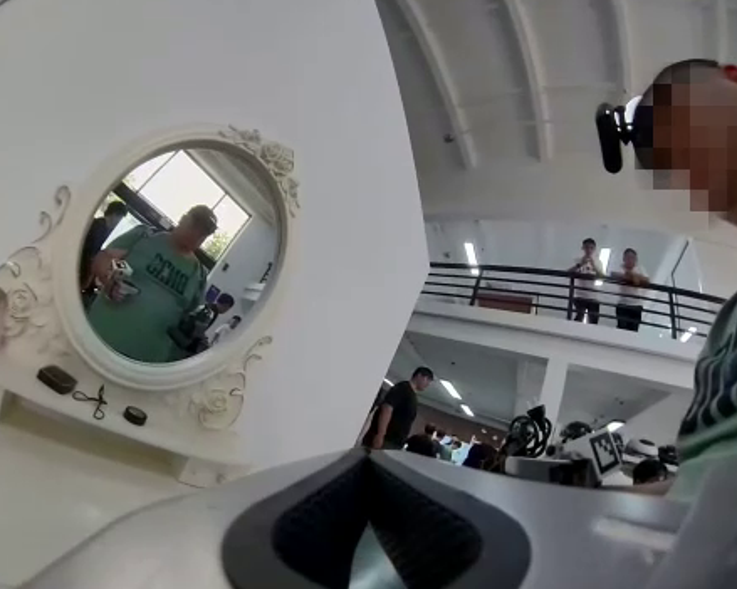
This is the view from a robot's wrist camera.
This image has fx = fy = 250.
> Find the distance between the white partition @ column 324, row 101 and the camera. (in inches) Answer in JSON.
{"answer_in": 30.3}
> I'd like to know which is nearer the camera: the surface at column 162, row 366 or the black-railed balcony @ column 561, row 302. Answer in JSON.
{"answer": "surface at column 162, row 366"}
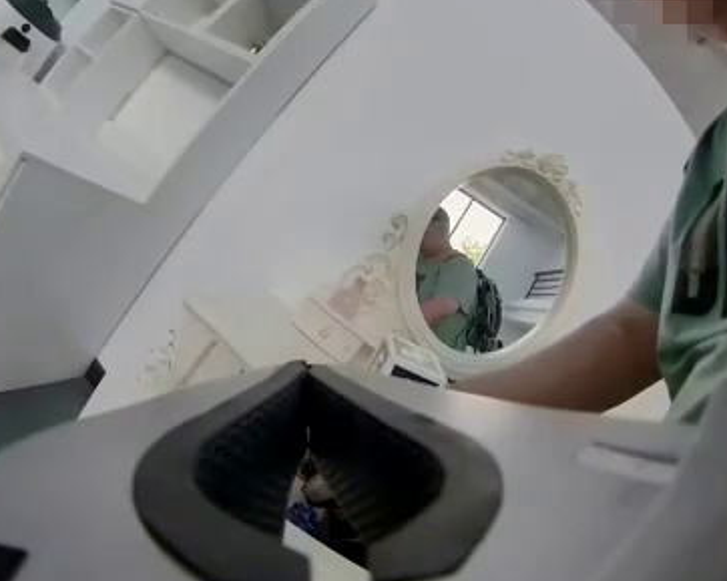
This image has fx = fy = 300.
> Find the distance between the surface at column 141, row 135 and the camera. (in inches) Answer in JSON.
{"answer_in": 34.7}
